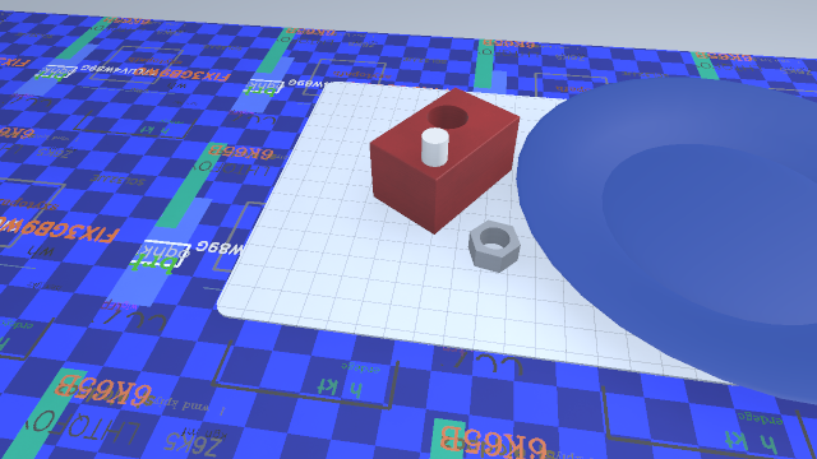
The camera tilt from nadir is 44 degrees.
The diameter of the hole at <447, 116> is 2.6 centimeters.
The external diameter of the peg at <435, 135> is 1.5 centimeters.
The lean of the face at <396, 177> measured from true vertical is 0 degrees.
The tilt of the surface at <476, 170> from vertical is 0 degrees.
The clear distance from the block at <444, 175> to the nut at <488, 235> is 2.1 centimeters.
